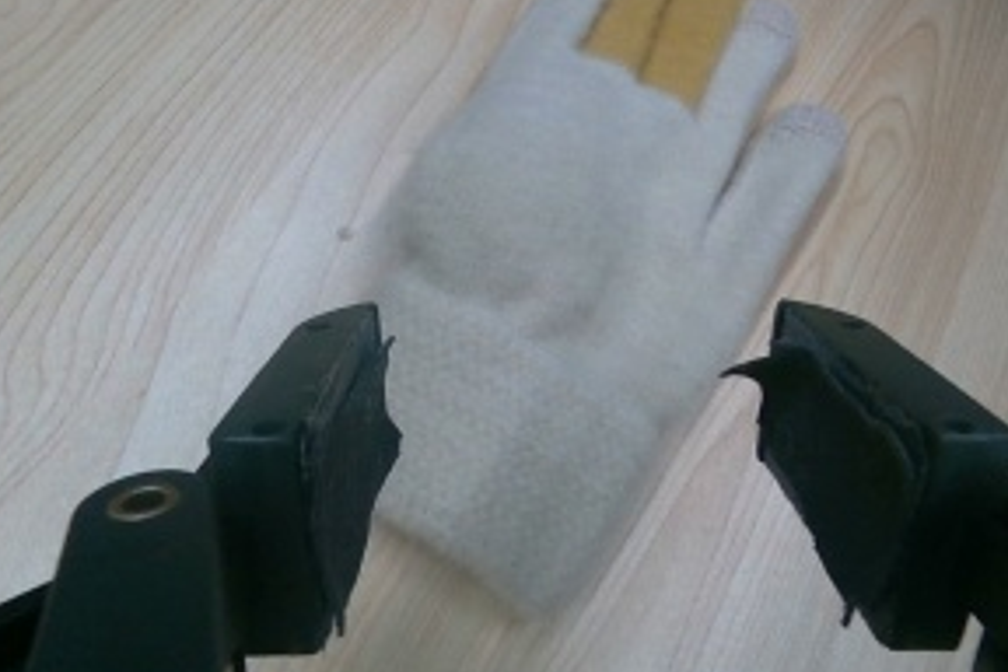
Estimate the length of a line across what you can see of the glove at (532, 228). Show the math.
Physical size ~ 9.2 cm
Opposite edges: (418, 157), (732, 354)
Size in the image = sqrt((732 - 418)**2 + (354 - 157)**2) = 371 px
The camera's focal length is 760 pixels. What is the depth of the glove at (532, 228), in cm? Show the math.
Distance = focal length * physical size / size in the image = 760 * 9.2 / 371 = 18.8 cm
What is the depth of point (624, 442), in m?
0.172
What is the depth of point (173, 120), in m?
0.204
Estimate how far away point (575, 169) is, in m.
0.188
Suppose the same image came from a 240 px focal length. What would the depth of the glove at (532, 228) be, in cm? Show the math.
Distance = focal length * physical size / size in the image = 240 * 9.2 / 371 = 6.0 cm
